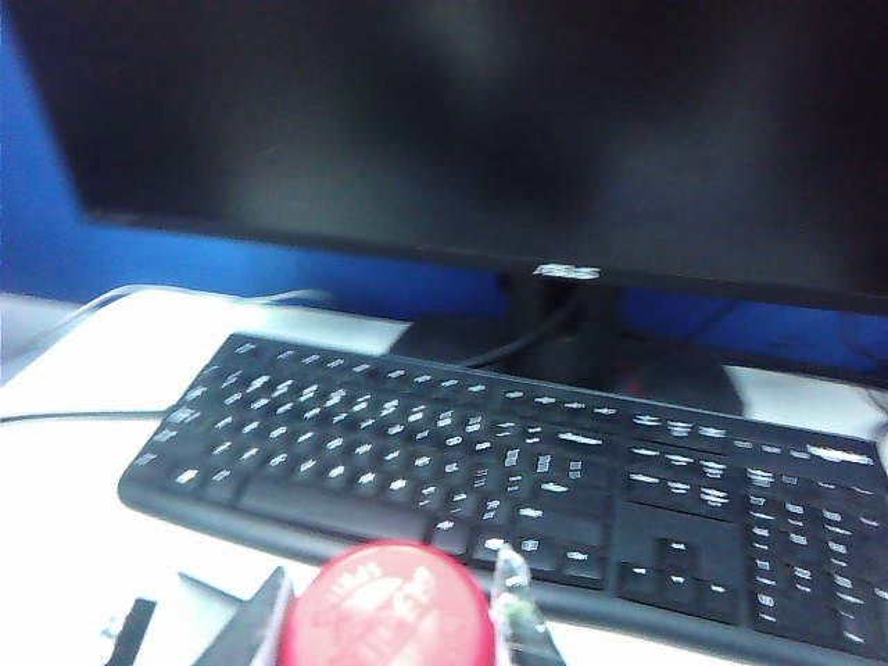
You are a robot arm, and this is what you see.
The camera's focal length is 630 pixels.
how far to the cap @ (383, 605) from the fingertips 1.0 cm
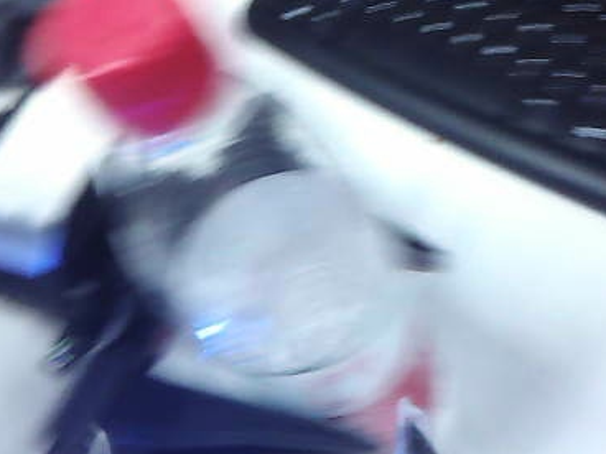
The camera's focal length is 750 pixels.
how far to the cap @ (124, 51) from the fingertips 6.8 cm
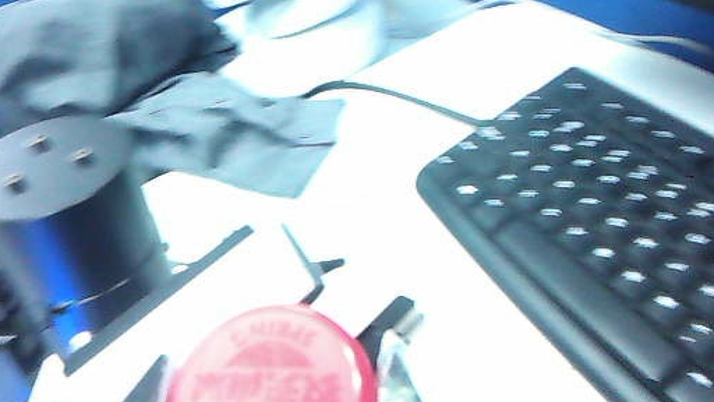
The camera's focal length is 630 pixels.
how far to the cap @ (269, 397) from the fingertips 0.6 cm
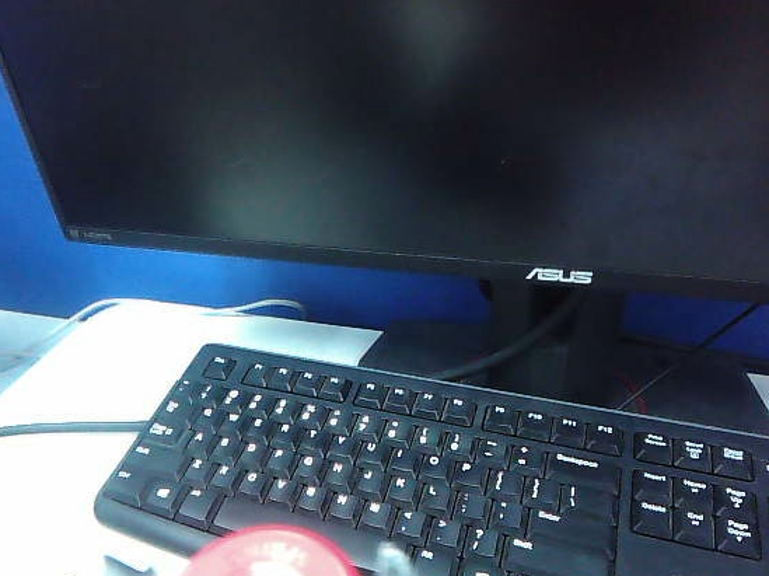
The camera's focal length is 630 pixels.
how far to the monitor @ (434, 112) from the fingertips 24.1 cm
